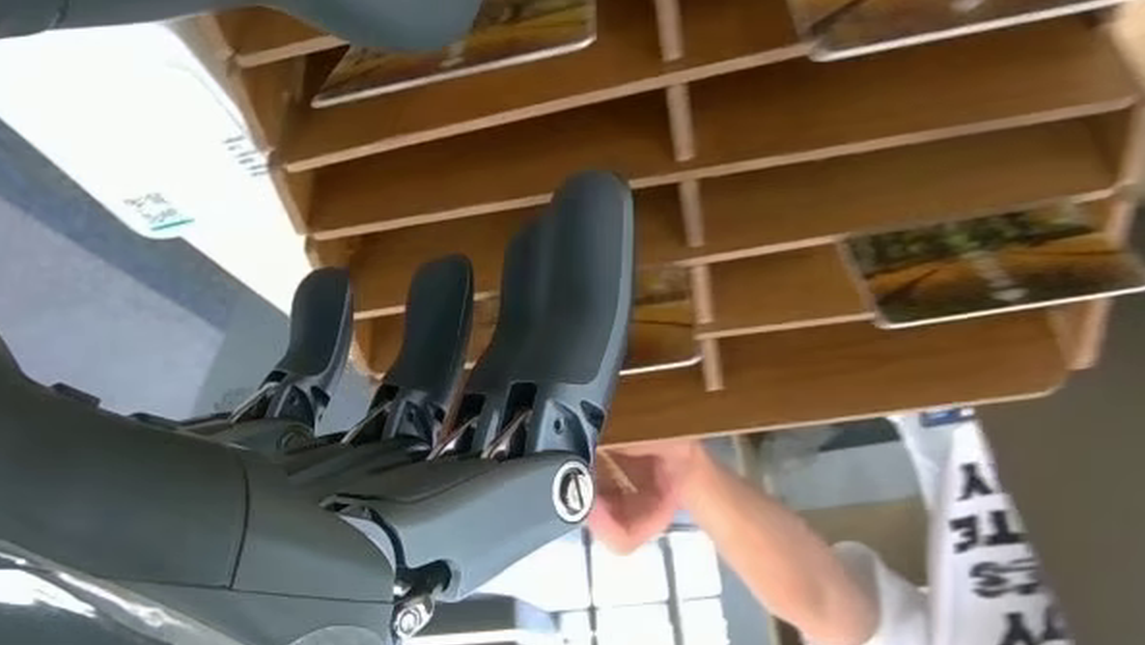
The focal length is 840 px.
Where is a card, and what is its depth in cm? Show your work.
Position in the image: (1026, 259)
Edges: (863, 284), (1117, 245)
Size in pixels = √((1117 - 863)² + (284 - 245)²) = 257 px
Actual size ≈ 5.4 cm
Distance from the camera = focal length · actual size / size in pixels = 840 · 5.4 / 257 = 17.6 cm
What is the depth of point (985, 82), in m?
0.191
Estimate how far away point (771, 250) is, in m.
0.212
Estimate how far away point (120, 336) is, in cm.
208.6
